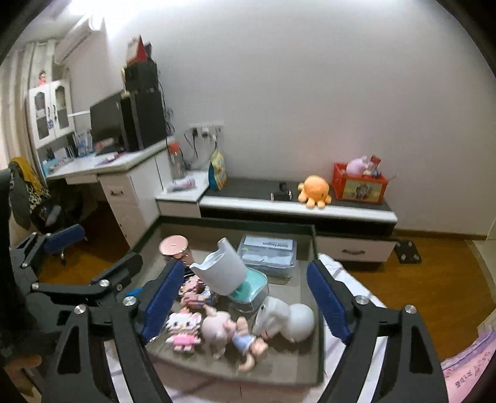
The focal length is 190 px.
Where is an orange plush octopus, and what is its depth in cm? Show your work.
Location: (314, 189)
Edges: (314, 206), (315, 175)
Apparent size = √((315 - 314)² + (206 - 175)²) = 31 px
Real size ≈ 16.4 cm
Depth = focal length × real size / apparent size = 190 × 16.4 / 31 = 100.5 cm
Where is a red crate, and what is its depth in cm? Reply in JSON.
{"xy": [367, 189], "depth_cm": 93.1}
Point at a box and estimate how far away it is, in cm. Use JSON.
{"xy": [272, 256], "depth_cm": 27.2}
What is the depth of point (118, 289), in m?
0.10
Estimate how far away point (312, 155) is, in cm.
111.7
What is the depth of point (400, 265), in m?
0.98
